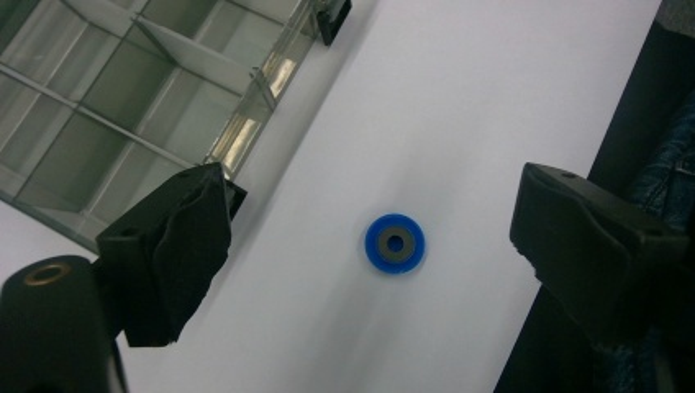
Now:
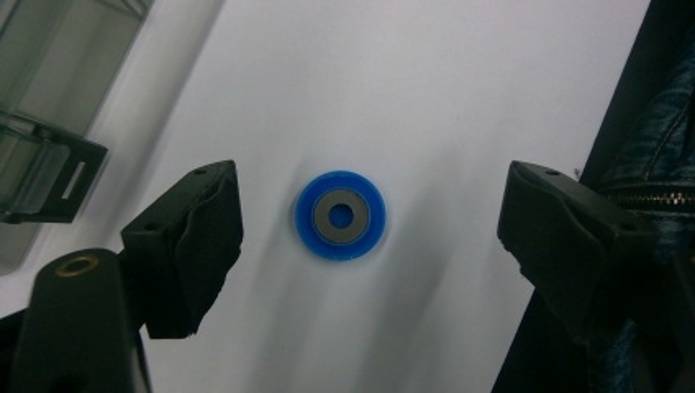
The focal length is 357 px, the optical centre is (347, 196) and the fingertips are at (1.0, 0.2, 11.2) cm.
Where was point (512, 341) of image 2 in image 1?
[513, 346]
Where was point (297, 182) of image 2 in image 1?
[365, 221]
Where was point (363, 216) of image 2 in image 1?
[409, 243]
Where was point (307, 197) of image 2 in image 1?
[372, 231]
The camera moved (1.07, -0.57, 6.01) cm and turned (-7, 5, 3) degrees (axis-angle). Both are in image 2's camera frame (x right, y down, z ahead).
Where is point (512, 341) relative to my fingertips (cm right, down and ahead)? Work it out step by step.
In image 1: (513, 346)
Lens distortion: small
With the camera's turn undone = (513, 346) rotated by (7, -5, -3) degrees = (477, 285)
Shift in y = 285 - 341 = -56 px
Pixels from centre = 285 - 196 = 89 px
Depth = (focal length · move down - pixels from centre · move ahead) / shift = (357 · (-0.57) - 89 · 6.01) / (-56) = (-203.49 - 534.89) / (-56) = -738.38 / (-56) = 13.2 cm
Right of the camera = (x - centre x) · depth / focal length = (512 - 347) · 13.2 / 357 = 6.1 cm
Down from the camera = (y - centre y) · depth / focal length = (341 - 196) · 13.2 / 357 = 5.4 cm
Offset = (right, down, depth) - fingertips = (6.1, 5.4, 13.2) - (1.0, 0.2, 11.2) = (5.1, 5.2, 2.0) cm
Would closing now pinch that exact spot? no
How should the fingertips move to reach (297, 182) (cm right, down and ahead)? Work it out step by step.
In image 1: (365, 221)
Lens distortion: small
With the camera's turn undone = (365, 221) rotated by (7, -5, -3) degrees = (334, 177)
Shift in x = 334 - 297 = 37 px
Pixels from centre = 334 - 347 = -13 px
Depth = (focal length · move right - pixels from centre · move ahead) / shift = (357 · 1.07 - (-13) · 6.01) / 37 = (381.99 - (-78.13)) / 37 = 460.12 / 37 = 12.4 cm
Right of the camera = (x - centre x) · depth / focal length = (297 - 347) · 12.4 / 357 = -1.7 cm
Down from the camera = (y - centre y) · depth / focal length = (182 - 196) · 12.4 / 357 = -0.5 cm
Offset = (right, down, depth) - fingertips = (-1.7, -0.5, 12.4) - (1.0, 0.2, 11.2) = (-2.7, -0.7, 1.2) cm
Would closing now pinch that exact spot? maybe
